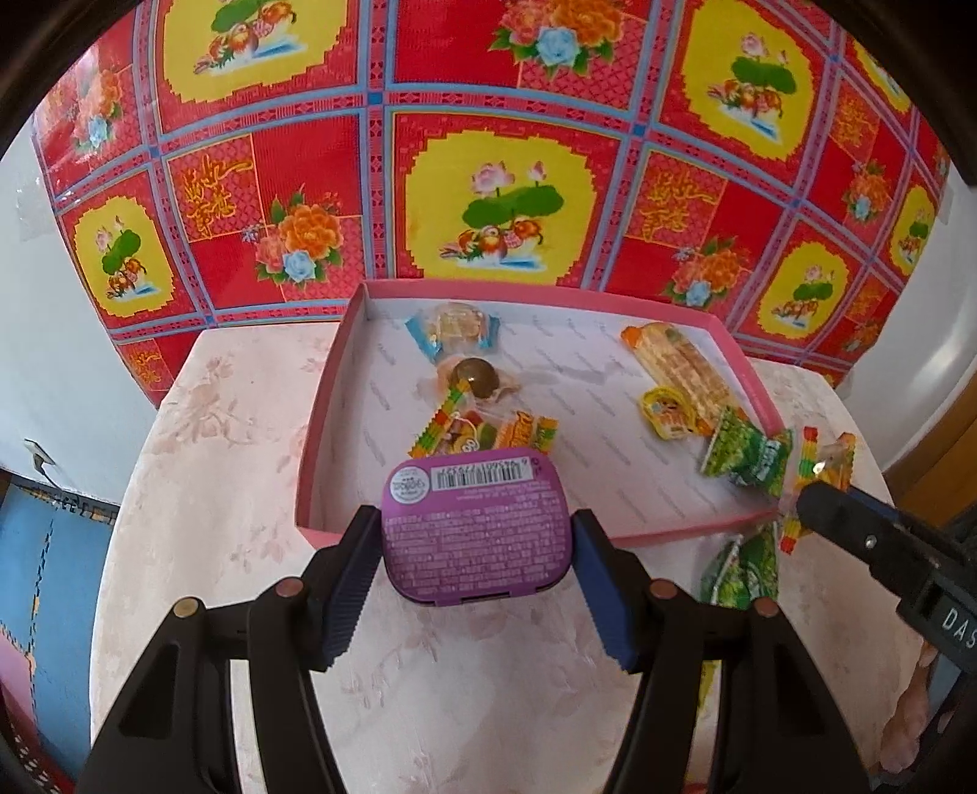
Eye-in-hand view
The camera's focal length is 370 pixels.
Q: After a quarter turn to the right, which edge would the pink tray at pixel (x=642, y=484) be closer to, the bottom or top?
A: bottom
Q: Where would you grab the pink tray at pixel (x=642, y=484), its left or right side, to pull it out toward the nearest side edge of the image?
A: right
